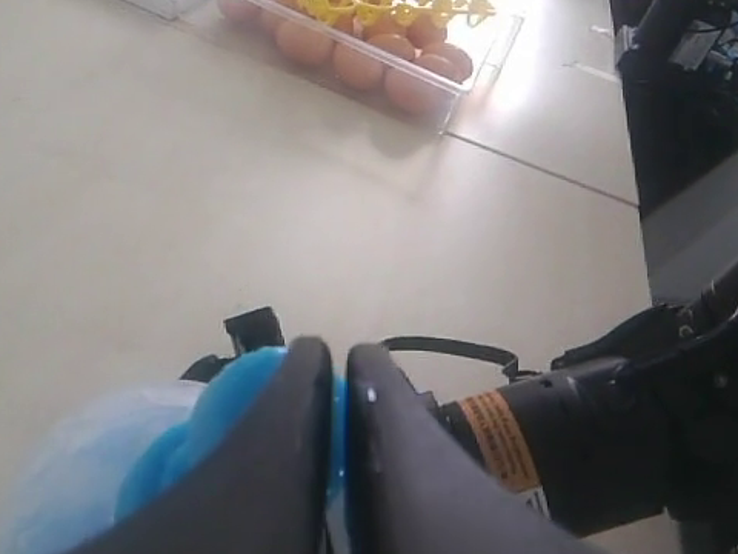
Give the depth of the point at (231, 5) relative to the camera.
Approximately 71.0 cm.
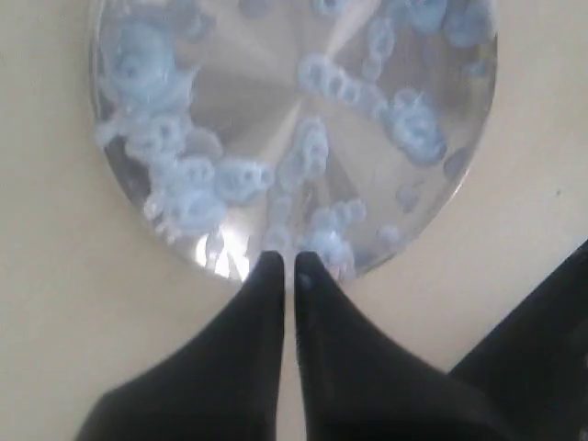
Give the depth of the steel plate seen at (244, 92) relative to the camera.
Approximately 22.0 cm.
